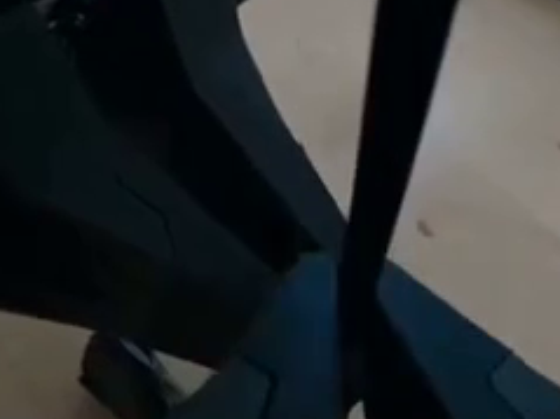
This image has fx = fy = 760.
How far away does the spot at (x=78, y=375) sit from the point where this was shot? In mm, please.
197 millimeters.
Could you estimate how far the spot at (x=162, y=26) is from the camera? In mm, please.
It's roughly 129 millimeters from the lens.
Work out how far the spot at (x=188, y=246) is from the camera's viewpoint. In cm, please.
12 centimeters.
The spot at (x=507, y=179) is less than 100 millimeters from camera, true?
nope
